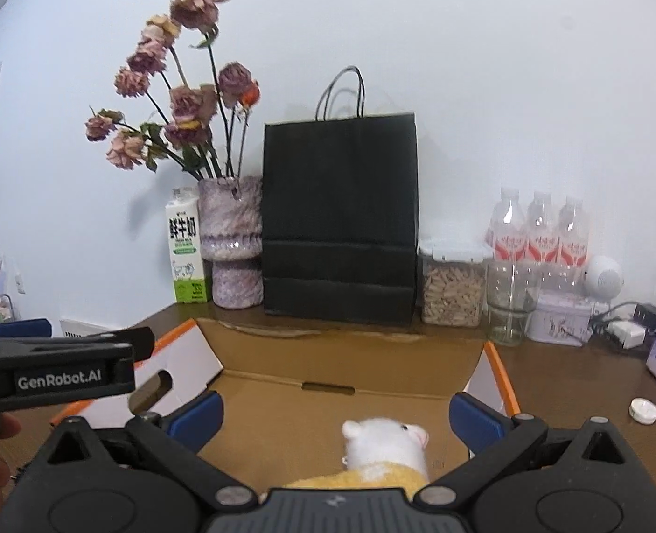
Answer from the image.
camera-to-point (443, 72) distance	0.534 metres.
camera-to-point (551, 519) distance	0.036 metres.
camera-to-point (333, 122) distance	0.518 metres.
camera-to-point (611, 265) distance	0.460 metres.
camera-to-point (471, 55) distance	0.508 metres.
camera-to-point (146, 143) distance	0.567 metres.
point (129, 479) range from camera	0.049 metres.
